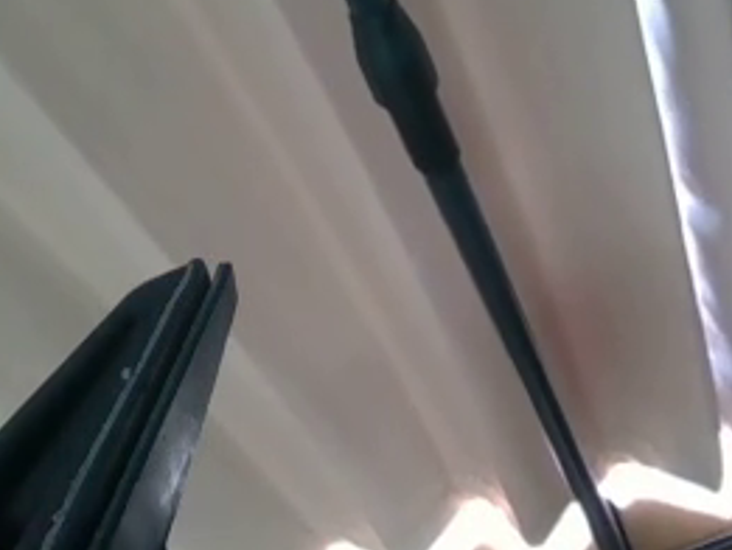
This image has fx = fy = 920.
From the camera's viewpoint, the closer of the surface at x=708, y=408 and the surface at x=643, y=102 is the surface at x=643, y=102.
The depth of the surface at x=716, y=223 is seventy-eight centimetres.
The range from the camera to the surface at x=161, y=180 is sixty-eight centimetres.
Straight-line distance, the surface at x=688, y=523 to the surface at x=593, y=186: fifty-two centimetres.
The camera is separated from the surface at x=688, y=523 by one hundred six centimetres.
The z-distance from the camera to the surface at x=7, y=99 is sixty-one centimetres.
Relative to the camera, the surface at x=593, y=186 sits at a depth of seventy-six centimetres.
